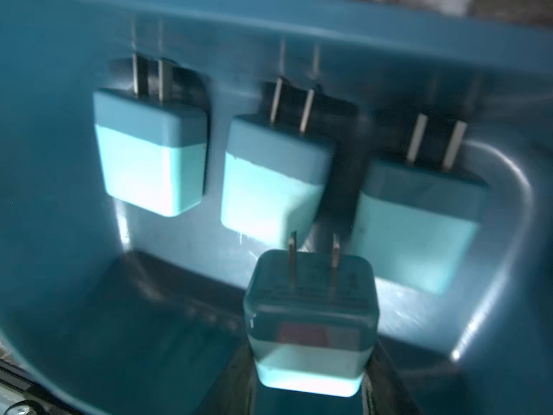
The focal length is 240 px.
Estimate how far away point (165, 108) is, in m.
0.097
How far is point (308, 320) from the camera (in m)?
0.069
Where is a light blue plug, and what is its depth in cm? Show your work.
Location: (311, 318)
Endpoints: (245, 316), (376, 329)
Size in pixels = sqrt((376 - 245)^2 + (329 - 316)^2) = 132 px
Physical size: about 3.8 cm
Distance = focal length * physical size / size in pixels = 240 * 3.8 / 132 = 6.9 cm
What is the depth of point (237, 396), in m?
0.069
